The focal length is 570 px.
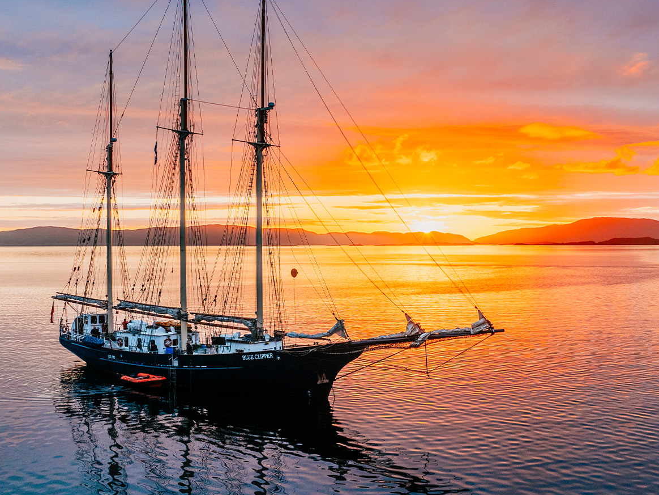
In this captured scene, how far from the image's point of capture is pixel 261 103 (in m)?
47.4

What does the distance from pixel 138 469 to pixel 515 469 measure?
829 inches

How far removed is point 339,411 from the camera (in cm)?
4372

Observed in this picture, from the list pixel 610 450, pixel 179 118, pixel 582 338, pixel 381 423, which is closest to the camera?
pixel 610 450

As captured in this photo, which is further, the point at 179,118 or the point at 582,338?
the point at 582,338

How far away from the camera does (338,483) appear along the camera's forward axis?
29667mm

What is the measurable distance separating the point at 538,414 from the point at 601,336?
4097 cm

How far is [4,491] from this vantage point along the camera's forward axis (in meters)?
28.1

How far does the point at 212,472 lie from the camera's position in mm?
31453

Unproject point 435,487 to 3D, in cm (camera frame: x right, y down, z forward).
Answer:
(544, 1235, 2888)

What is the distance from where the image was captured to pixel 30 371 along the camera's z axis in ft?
190

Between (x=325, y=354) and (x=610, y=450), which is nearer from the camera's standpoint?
(x=610, y=450)

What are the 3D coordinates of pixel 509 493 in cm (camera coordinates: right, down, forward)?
(889, 1216, 2783)

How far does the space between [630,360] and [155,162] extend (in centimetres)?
5241

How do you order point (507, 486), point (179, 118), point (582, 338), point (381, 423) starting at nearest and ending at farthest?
point (507, 486)
point (381, 423)
point (179, 118)
point (582, 338)

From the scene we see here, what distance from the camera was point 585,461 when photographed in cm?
3202

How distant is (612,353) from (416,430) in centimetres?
3763

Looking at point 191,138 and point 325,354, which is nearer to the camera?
point 325,354

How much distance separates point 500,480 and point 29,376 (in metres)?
46.9

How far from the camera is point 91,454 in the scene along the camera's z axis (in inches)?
1337

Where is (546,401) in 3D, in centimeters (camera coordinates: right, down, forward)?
(1719, 1225, 4487)

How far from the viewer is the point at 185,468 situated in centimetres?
3190

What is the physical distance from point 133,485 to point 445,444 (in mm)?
18544
